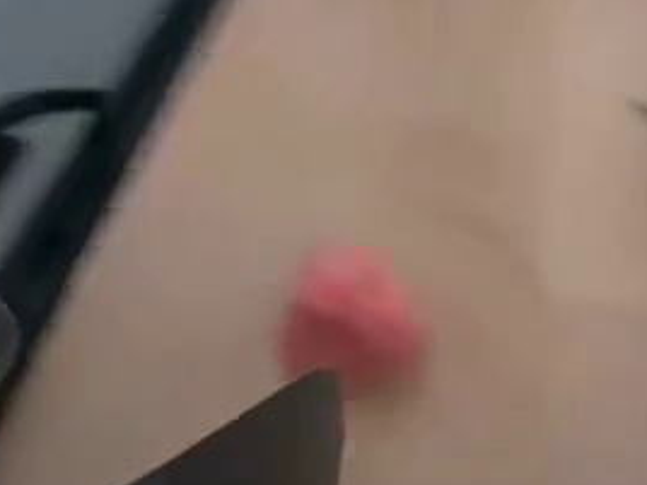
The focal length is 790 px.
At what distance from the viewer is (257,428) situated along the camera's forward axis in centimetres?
8.6

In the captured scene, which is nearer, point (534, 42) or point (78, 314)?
point (78, 314)

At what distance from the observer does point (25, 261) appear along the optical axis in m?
0.190

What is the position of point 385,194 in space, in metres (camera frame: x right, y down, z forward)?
(0.015, -0.011, 0.187)

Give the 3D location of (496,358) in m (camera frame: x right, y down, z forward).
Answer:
(0.034, 0.023, 0.152)

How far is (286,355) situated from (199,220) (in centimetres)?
5.4

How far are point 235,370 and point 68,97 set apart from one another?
0.097m

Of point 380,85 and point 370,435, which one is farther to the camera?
point 380,85

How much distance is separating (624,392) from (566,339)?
0.63 inches

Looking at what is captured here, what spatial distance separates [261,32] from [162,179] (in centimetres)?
6.2

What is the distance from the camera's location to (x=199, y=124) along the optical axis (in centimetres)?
21.7

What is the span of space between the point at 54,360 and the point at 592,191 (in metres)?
0.123

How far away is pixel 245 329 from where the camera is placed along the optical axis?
0.555 ft

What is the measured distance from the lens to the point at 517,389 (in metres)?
0.146

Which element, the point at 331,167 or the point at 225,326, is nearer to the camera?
the point at 225,326

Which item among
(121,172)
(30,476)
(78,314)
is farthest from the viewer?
(121,172)

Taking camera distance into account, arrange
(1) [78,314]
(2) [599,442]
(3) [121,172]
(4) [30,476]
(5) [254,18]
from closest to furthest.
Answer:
(2) [599,442] < (4) [30,476] < (1) [78,314] < (3) [121,172] < (5) [254,18]

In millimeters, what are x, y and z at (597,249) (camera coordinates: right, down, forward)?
(60, 2, 163)

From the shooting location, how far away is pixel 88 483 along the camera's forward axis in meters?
0.153

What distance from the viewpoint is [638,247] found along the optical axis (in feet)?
0.530

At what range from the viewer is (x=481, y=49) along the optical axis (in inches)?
8.50

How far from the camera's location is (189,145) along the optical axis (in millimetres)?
211

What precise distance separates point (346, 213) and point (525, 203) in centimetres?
4.2
